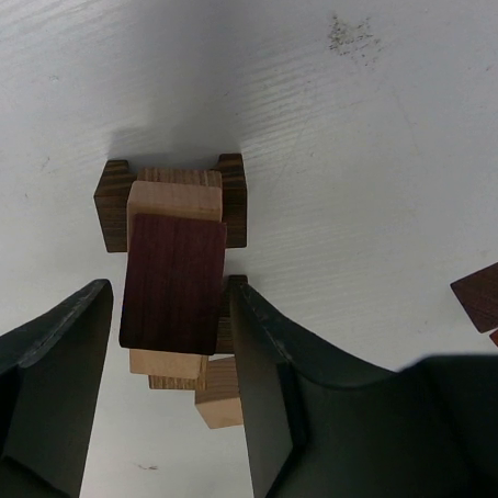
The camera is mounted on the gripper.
Prompt: After a horizontal flip of the picture, which one should I tell a viewer is the leftmost, the reddish-brown block at <494, 295> or the dark red block at <177, 253>?
Response: The reddish-brown block

Prompt: Filling the blank in 'the dark red block at <177, 253> is to the ___ of the reddish-brown block at <494, 295>', which word makes it true, right or left?
Response: Left

Prompt: Moving at the same steady speed straight from the camera, which could the gripper reach first, the dark red block at <177, 253> or the reddish-brown block at <494, 295>?
Response: The dark red block

